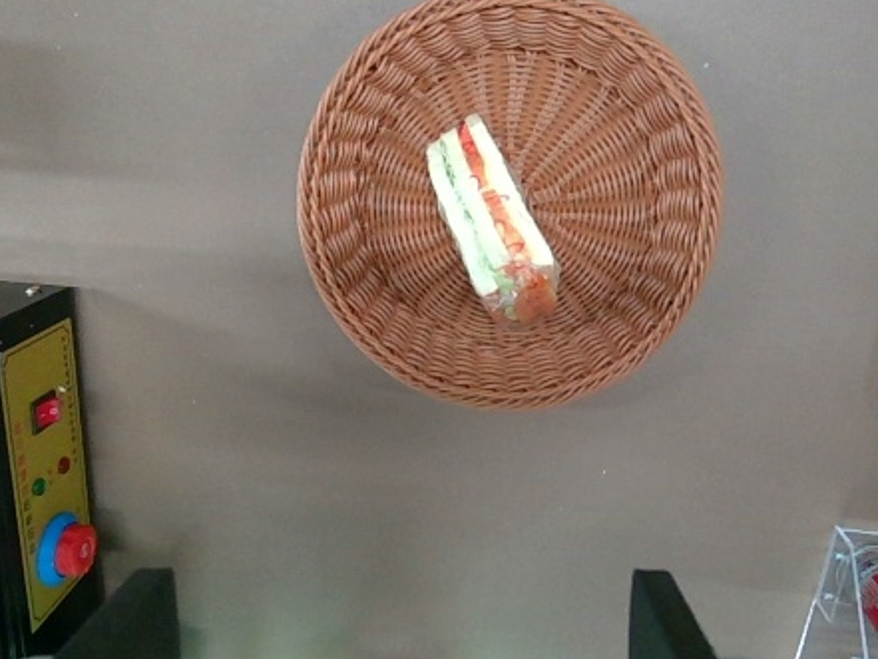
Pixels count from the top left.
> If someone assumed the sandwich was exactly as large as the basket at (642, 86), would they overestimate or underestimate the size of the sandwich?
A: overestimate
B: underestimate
A
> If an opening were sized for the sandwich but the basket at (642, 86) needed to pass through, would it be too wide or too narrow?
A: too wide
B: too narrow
B
